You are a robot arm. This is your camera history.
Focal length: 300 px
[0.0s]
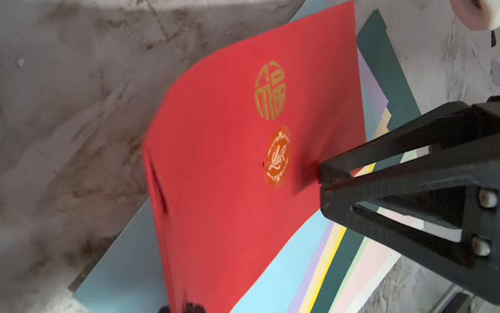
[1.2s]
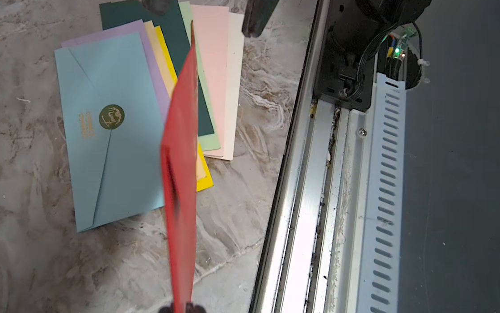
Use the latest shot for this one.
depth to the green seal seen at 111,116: 32cm
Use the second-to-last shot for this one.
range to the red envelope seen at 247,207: 16cm
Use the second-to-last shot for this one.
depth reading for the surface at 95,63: 11cm
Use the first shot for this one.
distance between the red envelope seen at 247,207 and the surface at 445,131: 12cm
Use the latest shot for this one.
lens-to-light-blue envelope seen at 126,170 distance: 31cm
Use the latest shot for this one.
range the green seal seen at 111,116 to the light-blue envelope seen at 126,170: 7cm
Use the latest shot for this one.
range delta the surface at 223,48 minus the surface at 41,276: 16cm
